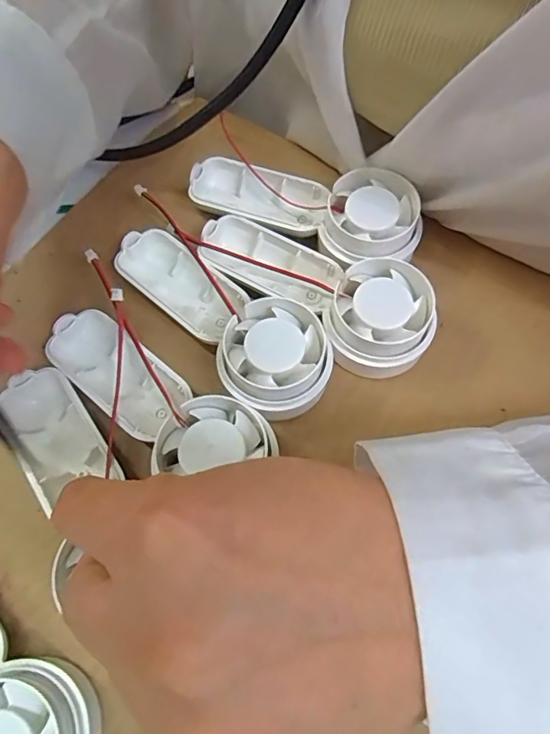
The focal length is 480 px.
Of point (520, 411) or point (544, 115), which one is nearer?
point (544, 115)

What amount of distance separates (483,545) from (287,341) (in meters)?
0.103

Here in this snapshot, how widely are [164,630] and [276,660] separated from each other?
0.026 metres

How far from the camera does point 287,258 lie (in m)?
0.231

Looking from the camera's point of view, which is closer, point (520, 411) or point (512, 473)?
point (512, 473)

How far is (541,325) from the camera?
0.724 feet

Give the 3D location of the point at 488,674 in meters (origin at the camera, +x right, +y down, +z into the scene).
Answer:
(0.050, 0.072, 0.113)

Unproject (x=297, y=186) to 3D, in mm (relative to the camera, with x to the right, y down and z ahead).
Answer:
(11, -89, 238)

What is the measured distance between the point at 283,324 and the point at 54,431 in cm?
10.5

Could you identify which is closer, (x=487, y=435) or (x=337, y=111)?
(x=487, y=435)

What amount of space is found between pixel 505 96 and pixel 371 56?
0.050m

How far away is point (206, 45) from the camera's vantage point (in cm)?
26.2

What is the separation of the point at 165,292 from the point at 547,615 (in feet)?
0.613

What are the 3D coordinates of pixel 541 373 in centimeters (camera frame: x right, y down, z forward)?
(11.6, 0.3, 20.9)

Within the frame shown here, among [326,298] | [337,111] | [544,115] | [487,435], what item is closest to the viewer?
[544,115]

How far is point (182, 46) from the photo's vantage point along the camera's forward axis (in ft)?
0.894

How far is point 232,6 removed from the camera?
0.236m

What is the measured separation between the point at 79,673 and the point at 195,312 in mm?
147

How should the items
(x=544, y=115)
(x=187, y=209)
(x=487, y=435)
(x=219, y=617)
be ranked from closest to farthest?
(x=219, y=617)
(x=544, y=115)
(x=487, y=435)
(x=187, y=209)

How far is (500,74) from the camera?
0.469 ft

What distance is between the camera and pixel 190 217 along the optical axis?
0.250 metres

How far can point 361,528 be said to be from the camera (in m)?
0.121

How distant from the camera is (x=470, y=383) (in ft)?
0.694
